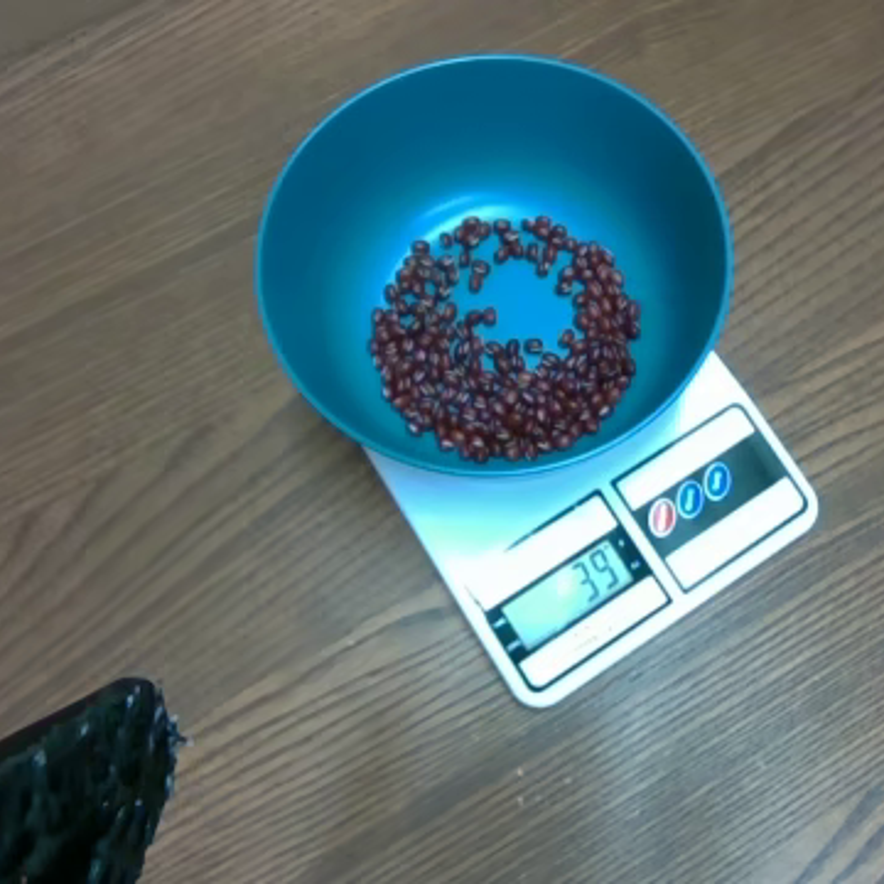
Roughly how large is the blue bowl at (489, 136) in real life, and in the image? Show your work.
Real size ≈ 16.5 cm
Edges: (259, 266), (730, 266)
Apparent size = 730 - 259 = 471 px
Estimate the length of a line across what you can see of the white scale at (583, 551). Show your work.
Real size ≈ 15.0 cm
Edges: (450, 585), (745, 396)
Apparent size = √((745 - 450)² + (585 - 396)²) = 350 px
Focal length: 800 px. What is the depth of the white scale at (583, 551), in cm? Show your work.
Depth = focal length · real size / apparent size = 800 · 15.0 / 350 = 34.3 cm
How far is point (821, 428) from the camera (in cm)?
36.8
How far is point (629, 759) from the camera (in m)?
0.32
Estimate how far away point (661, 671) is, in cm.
33.3
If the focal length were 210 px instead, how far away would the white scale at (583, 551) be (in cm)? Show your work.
Depth = focal length · real size / apparent size = 210 · 15.0 / 350 = 9.0 cm
